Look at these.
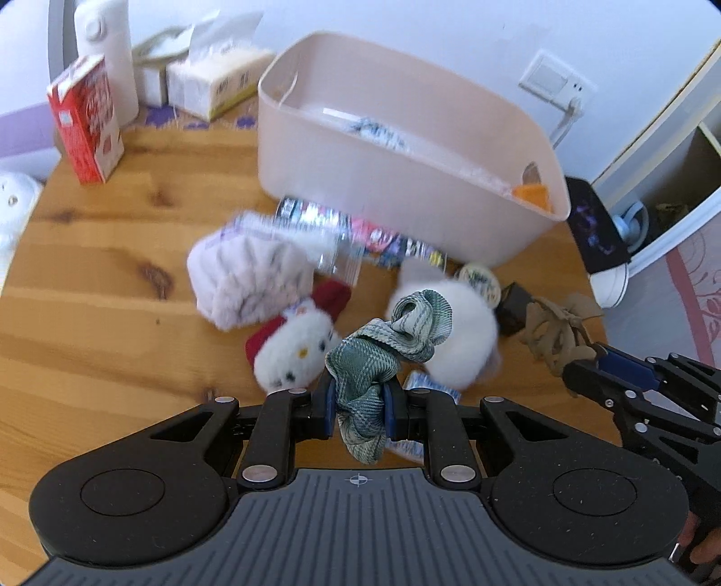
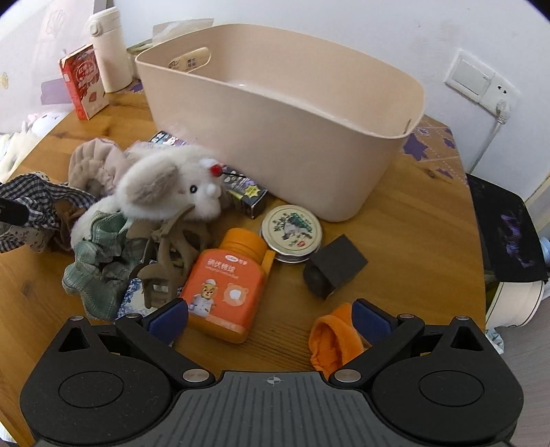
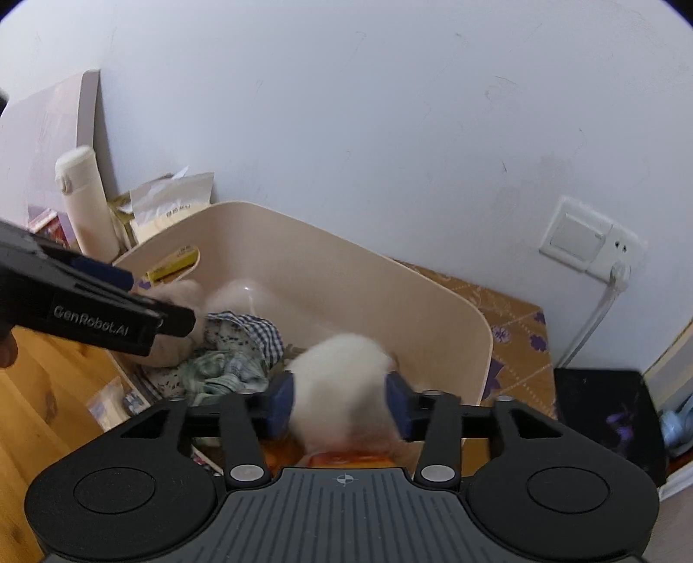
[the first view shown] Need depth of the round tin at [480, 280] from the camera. 13 inches
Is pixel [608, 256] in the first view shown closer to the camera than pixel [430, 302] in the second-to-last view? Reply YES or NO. NO
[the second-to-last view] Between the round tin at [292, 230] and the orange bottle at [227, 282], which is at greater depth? the round tin
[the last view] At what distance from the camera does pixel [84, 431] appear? 9 inches
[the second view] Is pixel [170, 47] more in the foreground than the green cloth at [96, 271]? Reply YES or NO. NO
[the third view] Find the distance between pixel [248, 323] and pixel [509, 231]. 13 inches
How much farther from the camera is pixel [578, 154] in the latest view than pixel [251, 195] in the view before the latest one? 2 inches
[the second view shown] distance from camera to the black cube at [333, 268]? 7 inches
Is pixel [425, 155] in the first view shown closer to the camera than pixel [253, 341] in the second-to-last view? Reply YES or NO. NO
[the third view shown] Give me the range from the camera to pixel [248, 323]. 11 inches
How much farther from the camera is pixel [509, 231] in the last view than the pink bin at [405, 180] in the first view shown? 5 inches
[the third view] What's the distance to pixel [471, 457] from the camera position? 10 inches
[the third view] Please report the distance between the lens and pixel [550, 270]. 15 inches
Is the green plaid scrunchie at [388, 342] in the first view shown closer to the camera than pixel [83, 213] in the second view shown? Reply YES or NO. YES
